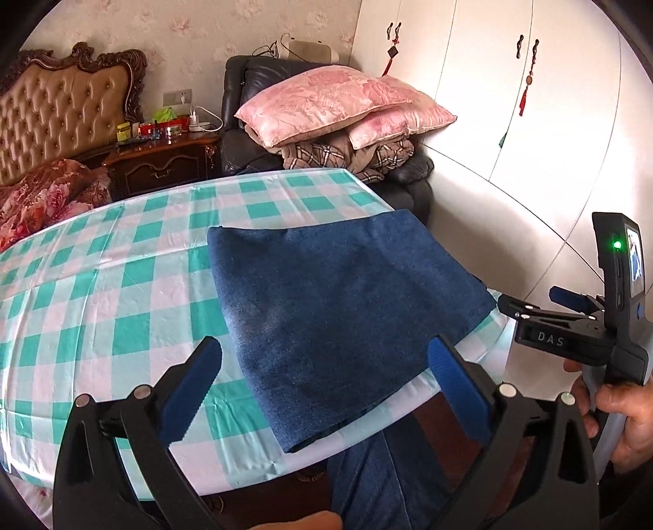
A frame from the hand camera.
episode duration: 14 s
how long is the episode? 14 s
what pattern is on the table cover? It has a green and white checked pattern.
Report the depth value at pixel 226,441. 6.9 in.
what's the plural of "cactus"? cacti or cactuses
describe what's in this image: A folded piece of blue denim lies on a checked table cover in a bedroom, with hand-held grippers in the foreground and pillows piled on a dark leather chair behind.
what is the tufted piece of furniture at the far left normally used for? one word Sleeping
